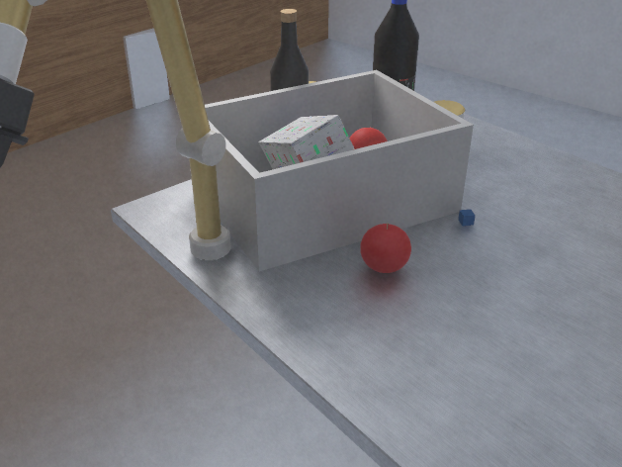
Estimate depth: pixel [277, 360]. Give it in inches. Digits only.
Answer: 36.5
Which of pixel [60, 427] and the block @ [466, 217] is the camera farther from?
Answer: pixel [60, 427]
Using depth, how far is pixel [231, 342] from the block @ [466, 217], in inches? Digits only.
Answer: 51.3
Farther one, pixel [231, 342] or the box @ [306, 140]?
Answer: pixel [231, 342]
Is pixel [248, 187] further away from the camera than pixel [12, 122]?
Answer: yes
